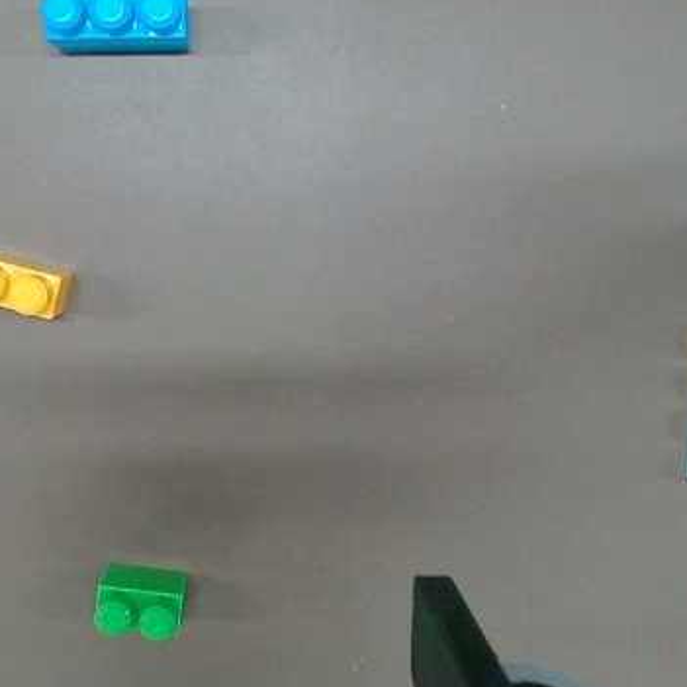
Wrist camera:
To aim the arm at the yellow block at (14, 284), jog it 14 centimeters to the left and 4 centimeters up.
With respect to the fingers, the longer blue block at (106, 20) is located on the left.
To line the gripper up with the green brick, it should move 6 centimeters to the left and 18 centimeters down.
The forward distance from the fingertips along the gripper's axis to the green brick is 37 centimeters.
